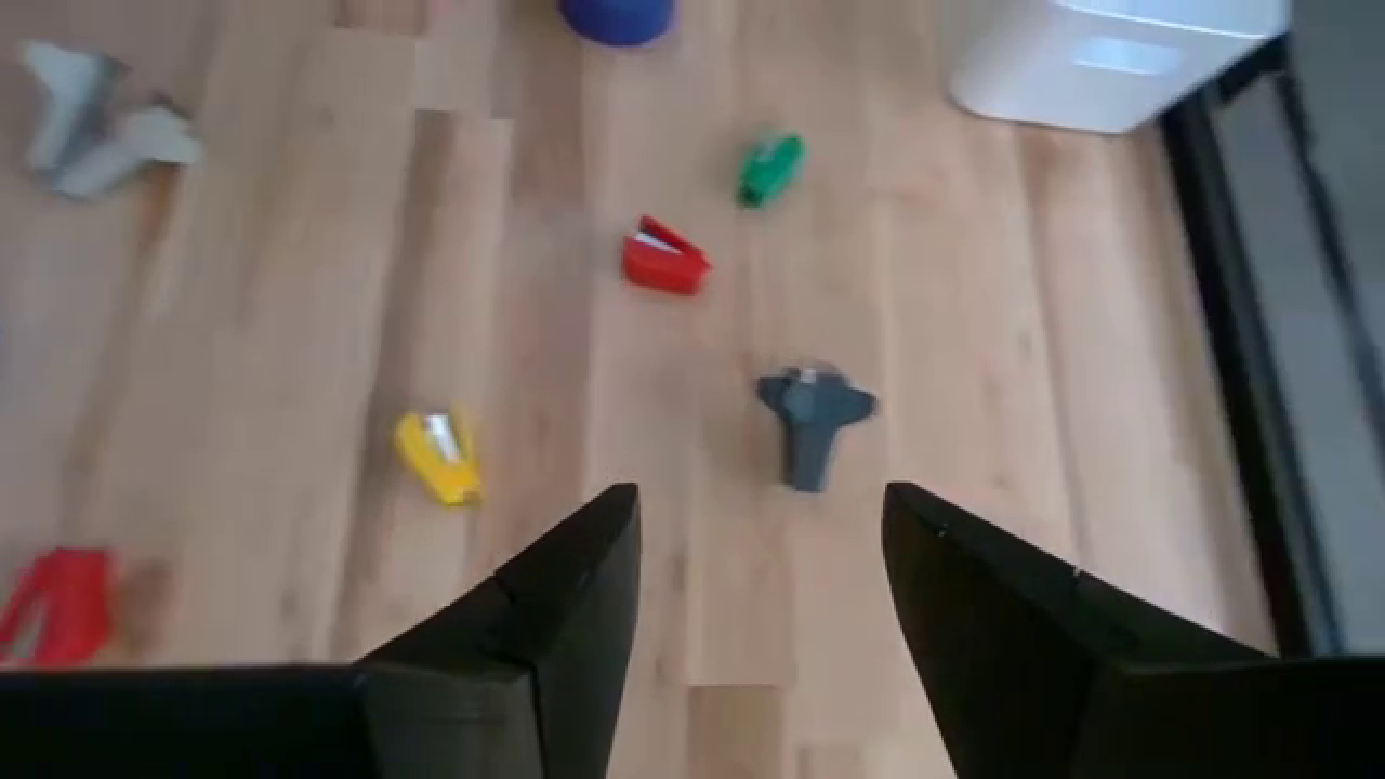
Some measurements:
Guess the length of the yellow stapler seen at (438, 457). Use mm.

39 millimetres

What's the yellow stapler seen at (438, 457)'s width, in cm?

2.2 centimetres

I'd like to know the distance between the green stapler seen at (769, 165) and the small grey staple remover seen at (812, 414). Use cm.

13.1 centimetres

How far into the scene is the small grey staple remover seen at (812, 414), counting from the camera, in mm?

270 millimetres

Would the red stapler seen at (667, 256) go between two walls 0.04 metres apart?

yes

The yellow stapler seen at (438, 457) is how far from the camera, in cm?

26.2 centimetres

